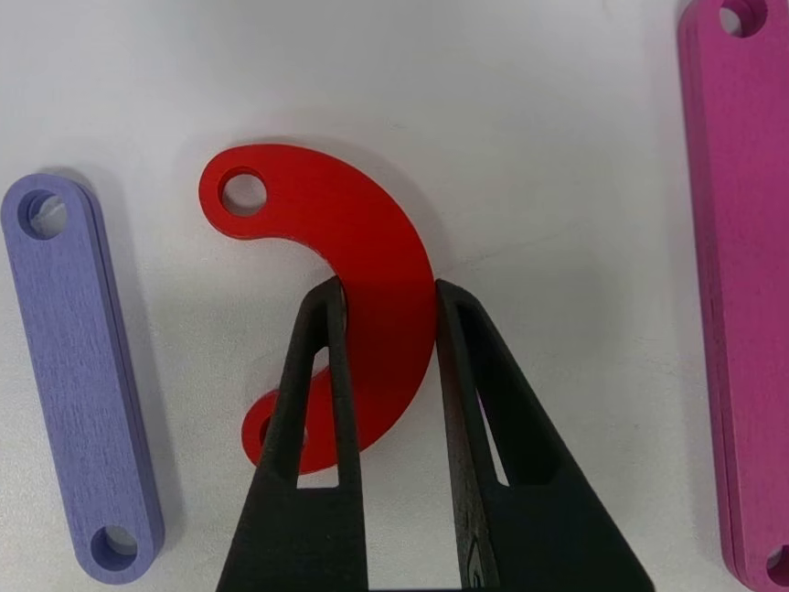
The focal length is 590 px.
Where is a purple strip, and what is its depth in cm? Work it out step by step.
Position in the image: (79, 376)
Endpoints: (42, 173), (128, 582)
Apparent size = sqrt((128 - 42)^2 + (582 - 173)^2) = 418 px
True size: about 8.8 cm
Depth = focal length * true size / apparent size = 590 * 8.8 / 418 = 12.4 cm
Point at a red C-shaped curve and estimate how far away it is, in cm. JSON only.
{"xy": [355, 228], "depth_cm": 11.5}
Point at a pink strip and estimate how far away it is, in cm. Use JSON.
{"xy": [756, 303], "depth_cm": 11.9}
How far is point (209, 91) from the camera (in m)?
0.126
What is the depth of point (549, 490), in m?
0.077
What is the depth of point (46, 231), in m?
0.127
